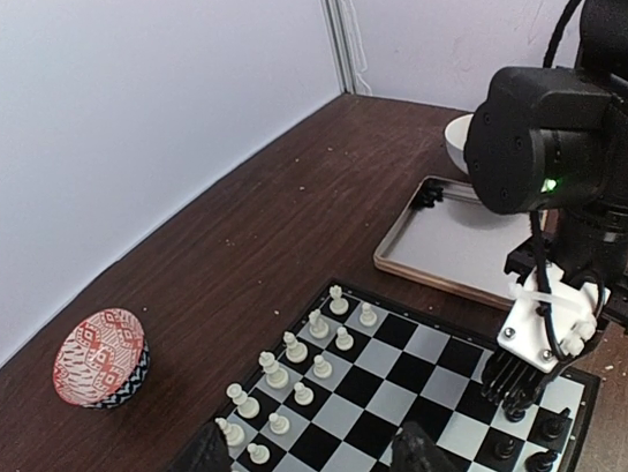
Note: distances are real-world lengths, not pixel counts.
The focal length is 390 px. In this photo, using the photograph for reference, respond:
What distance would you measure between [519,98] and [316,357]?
245mm

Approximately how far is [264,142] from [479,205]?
0.44 metres

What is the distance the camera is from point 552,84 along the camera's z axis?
0.14 m

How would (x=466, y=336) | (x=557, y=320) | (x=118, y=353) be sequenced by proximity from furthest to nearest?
(x=118, y=353) > (x=466, y=336) > (x=557, y=320)

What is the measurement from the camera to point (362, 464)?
0.26m

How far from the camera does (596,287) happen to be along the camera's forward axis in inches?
7.48

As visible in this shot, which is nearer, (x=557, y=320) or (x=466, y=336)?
(x=557, y=320)

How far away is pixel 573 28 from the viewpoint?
18.85 inches

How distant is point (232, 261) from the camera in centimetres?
48.4

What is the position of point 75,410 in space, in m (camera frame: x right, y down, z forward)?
(-0.269, 0.197, 0.352)

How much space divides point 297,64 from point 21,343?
0.73 metres

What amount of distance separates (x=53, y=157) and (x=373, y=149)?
1.606ft

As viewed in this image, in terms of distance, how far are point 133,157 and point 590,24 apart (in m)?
0.59

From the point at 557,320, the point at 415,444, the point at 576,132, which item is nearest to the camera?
the point at 415,444

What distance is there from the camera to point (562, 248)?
0.685 feet

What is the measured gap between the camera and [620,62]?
14.6 cm

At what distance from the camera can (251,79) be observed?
67.5 centimetres

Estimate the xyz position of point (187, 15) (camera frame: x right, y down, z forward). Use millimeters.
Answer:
(-203, -356, 536)

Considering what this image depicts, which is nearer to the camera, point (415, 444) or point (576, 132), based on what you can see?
point (415, 444)

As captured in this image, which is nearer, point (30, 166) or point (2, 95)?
point (2, 95)

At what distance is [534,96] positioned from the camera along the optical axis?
5.49 inches

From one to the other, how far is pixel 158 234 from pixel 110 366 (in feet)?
0.79

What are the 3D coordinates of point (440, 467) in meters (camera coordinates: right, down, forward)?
(0.027, 0.048, 0.068)
